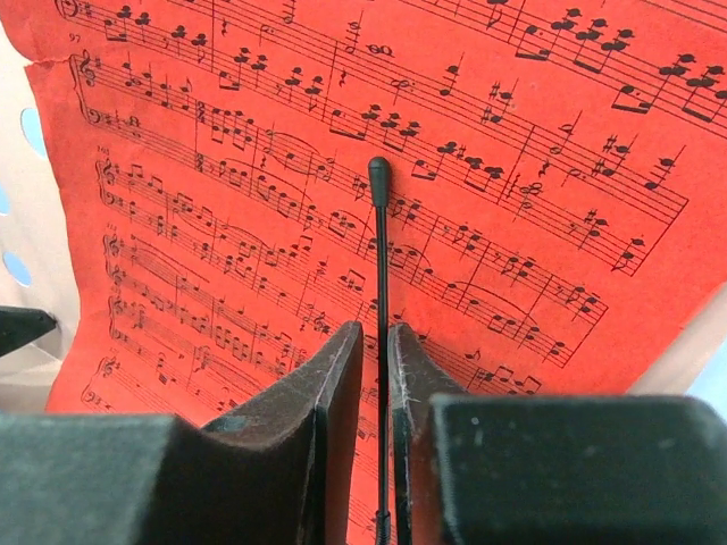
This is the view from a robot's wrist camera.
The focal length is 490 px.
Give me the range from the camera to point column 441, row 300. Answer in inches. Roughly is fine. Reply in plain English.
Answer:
The depth of point column 441, row 300 is 6 in.
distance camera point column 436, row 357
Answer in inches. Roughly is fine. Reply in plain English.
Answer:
The distance between the lens and point column 436, row 357 is 6 in.
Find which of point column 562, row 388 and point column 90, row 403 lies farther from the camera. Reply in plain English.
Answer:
Looking at point column 562, row 388 and point column 90, row 403, the one further back is point column 90, row 403.
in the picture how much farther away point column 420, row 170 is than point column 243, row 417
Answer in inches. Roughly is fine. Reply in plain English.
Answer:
Taking point column 243, row 417 as the reference, point column 420, row 170 is farther away by 2 in.
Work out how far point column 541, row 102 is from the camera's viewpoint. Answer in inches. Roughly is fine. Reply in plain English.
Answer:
The distance from the camera to point column 541, row 102 comes out to 4 in.
